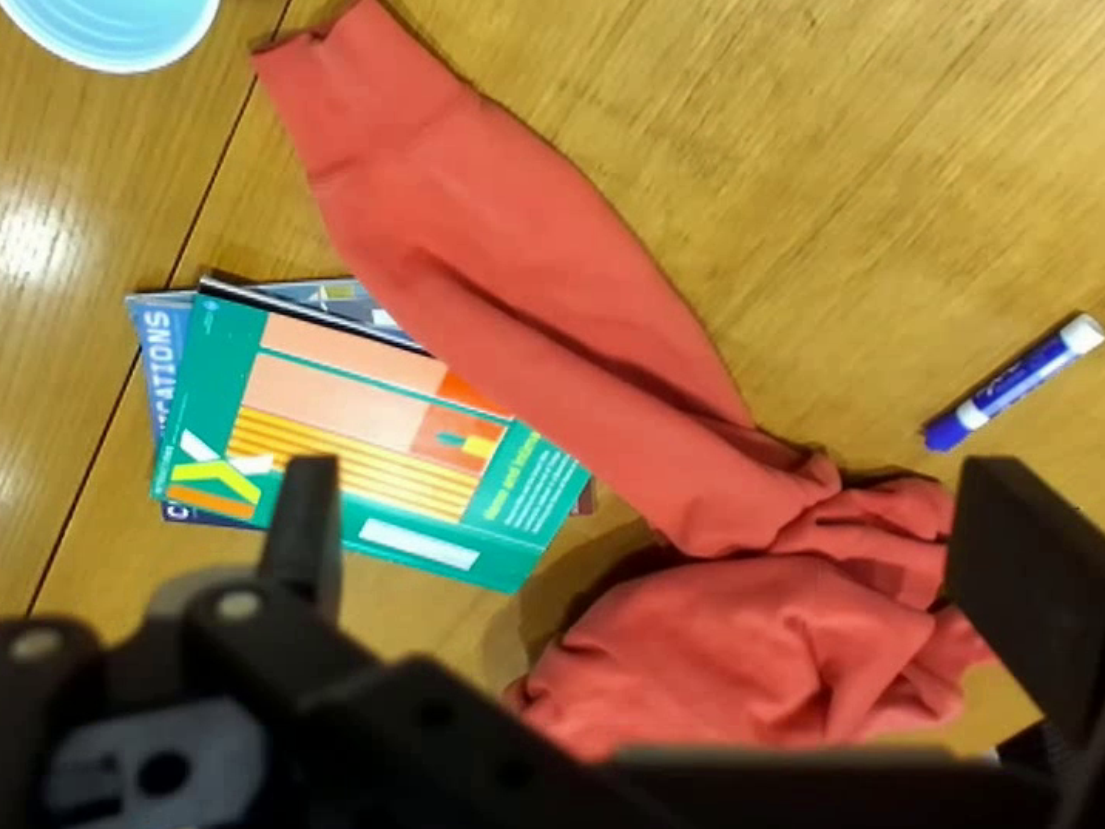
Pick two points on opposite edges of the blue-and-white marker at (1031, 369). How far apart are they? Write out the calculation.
Physical size ≈ 12.2 cm
Endpoints: (926, 444), (1096, 324)
Size in the image = √((1096 − 926)² + (444 − 324)²) = 208 px
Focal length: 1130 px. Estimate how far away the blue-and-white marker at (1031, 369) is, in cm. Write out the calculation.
Distance = focal length × physical size ÷ size in the image = 1130 × 12.2 ÷ 208 = 66.3 cm
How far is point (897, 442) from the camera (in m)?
0.738
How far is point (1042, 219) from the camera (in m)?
0.617
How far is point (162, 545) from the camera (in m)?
0.860
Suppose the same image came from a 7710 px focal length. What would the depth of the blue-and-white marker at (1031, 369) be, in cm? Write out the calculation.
Distance = focal length × physical size ÷ size in the image = 7710 × 12.2 ÷ 208 = 452.2 cm
